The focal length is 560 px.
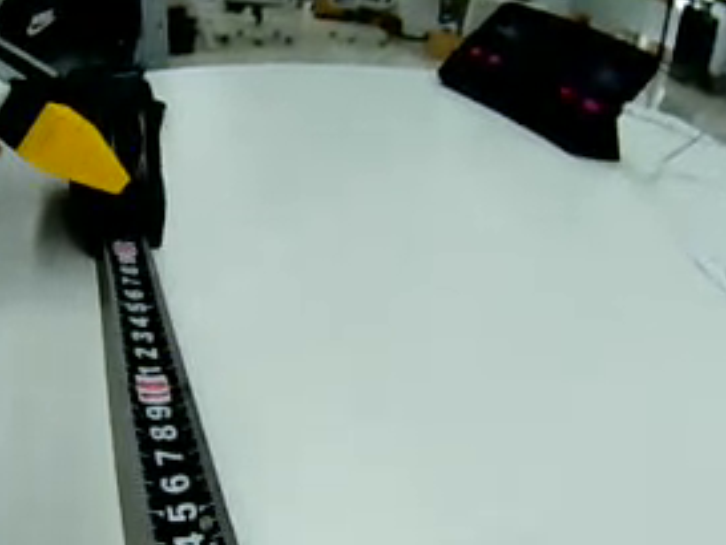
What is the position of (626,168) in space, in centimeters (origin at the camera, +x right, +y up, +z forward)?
(26.6, 11.1, 51.6)

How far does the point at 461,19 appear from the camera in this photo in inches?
171.99

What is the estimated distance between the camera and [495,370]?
0.23 m

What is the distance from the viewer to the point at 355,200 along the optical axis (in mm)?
345

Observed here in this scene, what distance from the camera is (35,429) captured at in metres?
0.17

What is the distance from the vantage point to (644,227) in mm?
397

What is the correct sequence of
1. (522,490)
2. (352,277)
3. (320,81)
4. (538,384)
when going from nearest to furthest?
(522,490), (538,384), (352,277), (320,81)

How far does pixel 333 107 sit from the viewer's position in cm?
51.4

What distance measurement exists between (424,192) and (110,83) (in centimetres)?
20.4

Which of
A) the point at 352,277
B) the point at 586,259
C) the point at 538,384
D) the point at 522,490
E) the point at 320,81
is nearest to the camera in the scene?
the point at 522,490

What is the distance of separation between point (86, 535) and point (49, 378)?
0.07m

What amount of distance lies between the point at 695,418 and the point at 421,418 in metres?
0.14

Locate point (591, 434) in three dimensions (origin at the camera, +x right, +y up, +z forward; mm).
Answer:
(94, -59, 205)

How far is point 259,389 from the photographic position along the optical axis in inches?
7.90

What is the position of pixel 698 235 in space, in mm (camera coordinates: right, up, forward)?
(285, 44, 416)

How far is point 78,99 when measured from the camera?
25.3 centimetres

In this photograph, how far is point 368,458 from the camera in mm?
182

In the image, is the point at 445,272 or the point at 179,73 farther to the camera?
the point at 179,73

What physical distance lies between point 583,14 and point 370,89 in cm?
555.4

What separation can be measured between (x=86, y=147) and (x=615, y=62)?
1.565 feet

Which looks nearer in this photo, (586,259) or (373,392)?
(373,392)

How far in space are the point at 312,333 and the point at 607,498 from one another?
135mm
